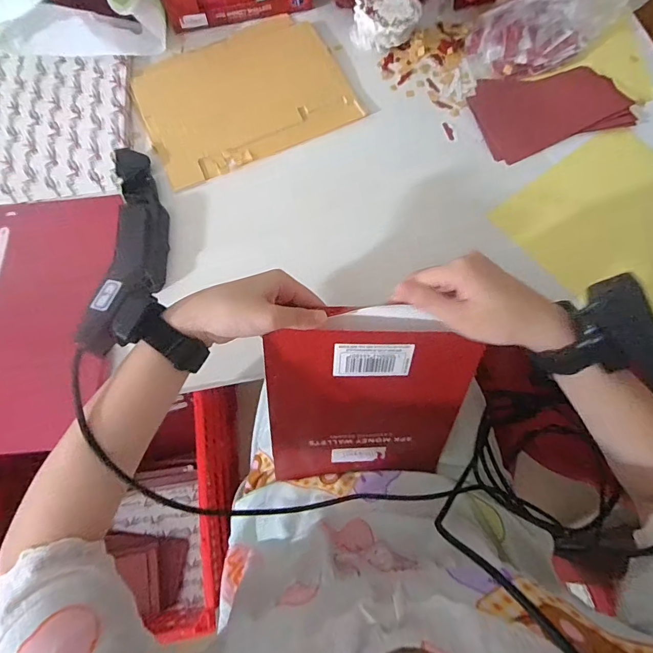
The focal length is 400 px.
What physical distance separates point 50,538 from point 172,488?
477mm

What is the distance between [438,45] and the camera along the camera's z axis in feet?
1.803

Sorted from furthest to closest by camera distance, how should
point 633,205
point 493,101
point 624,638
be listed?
point 493,101 > point 633,205 > point 624,638

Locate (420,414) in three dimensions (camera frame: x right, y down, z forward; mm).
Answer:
(101, 94, 434)

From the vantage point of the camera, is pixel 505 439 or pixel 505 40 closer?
pixel 505 40

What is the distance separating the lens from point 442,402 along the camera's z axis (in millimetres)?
417

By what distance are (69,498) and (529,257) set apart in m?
0.486

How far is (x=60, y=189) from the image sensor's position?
18.94 inches

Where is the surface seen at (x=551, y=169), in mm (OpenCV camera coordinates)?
(263, -184, 473)

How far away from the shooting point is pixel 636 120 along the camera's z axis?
0.492 metres

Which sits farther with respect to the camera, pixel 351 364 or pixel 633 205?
pixel 633 205

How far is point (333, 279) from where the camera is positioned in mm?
455

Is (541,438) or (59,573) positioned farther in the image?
(541,438)

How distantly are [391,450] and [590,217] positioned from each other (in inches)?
13.52

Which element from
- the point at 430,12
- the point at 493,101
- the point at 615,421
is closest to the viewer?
the point at 615,421

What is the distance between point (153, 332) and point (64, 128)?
38.7 centimetres

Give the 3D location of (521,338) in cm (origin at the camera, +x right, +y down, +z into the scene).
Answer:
(14.2, 0.9, 29.5)

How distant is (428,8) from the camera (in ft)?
1.926

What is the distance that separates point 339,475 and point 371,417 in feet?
0.326

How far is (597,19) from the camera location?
0.512 m

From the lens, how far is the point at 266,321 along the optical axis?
0.997 feet

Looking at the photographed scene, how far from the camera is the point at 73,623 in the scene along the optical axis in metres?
0.246

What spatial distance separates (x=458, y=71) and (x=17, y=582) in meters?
0.687
